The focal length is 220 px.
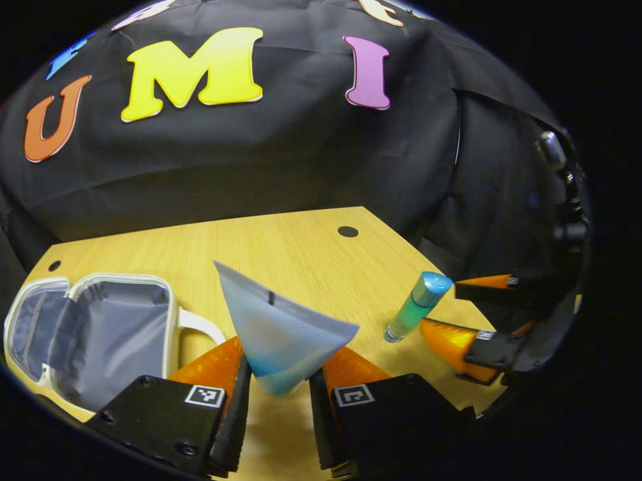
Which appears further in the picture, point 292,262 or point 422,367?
point 292,262

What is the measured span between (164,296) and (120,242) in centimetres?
32.9

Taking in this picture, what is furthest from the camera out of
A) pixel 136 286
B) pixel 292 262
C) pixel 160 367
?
pixel 292 262

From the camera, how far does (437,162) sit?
0.61 metres

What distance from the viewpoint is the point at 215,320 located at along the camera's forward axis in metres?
0.25

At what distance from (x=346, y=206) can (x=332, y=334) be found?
57.4cm

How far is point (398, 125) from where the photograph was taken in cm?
51.1

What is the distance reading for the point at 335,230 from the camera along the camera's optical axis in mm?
509

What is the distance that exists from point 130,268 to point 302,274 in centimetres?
35.5

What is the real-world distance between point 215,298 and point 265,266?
0.374 feet

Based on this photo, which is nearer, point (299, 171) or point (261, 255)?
point (261, 255)

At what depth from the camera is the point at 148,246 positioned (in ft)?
1.20

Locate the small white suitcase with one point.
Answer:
(85, 334)

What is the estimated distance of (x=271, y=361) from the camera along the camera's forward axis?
8.8cm

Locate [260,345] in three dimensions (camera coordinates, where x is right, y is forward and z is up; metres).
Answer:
(-0.027, 0.086, -0.056)

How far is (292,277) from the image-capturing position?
351 millimetres

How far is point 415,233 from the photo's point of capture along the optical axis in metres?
0.76

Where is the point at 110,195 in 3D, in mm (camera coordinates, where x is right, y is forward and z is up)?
(-506, 313, 134)

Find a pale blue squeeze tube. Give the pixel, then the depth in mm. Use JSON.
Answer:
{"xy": [275, 334], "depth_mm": 81}
